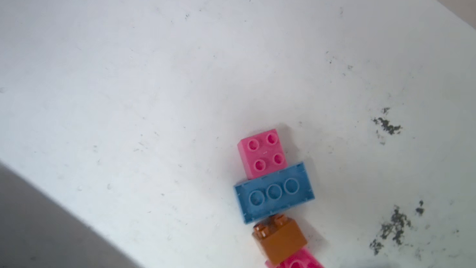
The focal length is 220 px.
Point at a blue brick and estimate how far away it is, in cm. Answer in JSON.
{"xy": [268, 194], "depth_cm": 18.5}
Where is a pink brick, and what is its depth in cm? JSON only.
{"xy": [300, 266], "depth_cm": 17.4}
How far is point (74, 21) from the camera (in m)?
0.194
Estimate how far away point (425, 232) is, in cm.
20.5
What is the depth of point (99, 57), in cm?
19.3
